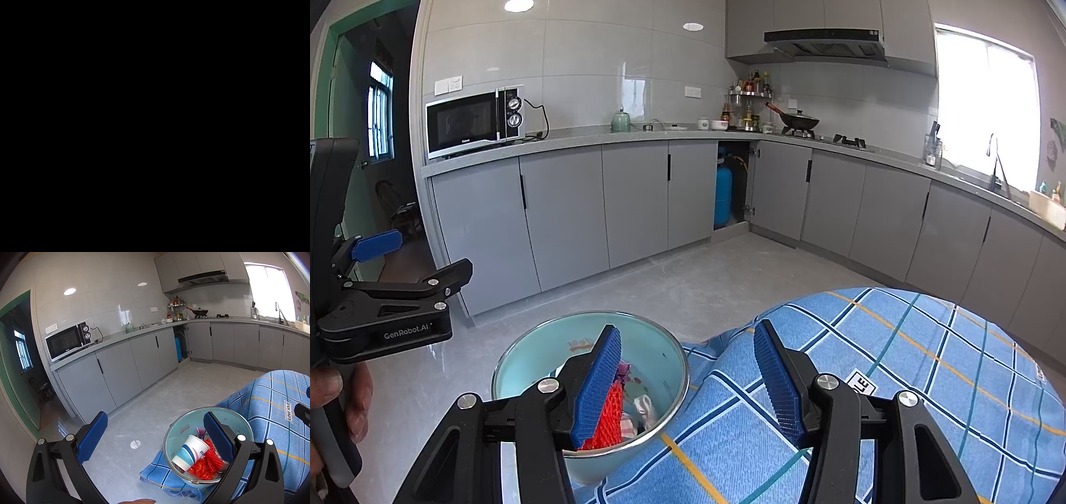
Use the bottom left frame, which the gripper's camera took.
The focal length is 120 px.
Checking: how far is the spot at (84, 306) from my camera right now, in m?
Roughly 1.201 meters
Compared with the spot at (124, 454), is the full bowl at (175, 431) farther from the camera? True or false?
False
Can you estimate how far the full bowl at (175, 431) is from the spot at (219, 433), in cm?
Roughly 25.2 centimeters
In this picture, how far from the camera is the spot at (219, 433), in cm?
Roughly 7.8 centimeters
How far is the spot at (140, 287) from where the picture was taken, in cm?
Roughly 173.3 centimeters
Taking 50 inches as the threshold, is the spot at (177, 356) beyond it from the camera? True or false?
True
